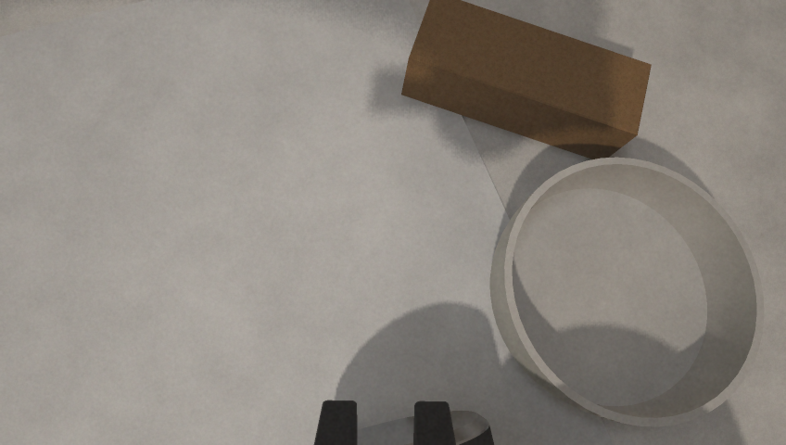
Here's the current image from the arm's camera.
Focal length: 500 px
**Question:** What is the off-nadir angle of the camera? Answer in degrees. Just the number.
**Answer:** 16

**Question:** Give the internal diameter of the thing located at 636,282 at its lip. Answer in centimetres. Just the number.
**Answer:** 14

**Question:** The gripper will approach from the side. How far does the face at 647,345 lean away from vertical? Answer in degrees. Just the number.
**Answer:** 90

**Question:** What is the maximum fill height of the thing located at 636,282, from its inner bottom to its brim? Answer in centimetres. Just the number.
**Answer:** 4

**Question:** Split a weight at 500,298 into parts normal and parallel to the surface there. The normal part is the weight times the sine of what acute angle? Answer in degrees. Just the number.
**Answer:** 2

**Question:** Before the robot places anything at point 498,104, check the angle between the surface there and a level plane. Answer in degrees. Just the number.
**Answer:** 90

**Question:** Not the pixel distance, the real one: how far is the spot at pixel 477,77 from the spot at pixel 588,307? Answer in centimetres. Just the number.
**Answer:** 15

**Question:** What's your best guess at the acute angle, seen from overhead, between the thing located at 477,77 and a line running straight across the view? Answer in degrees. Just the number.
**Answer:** 18

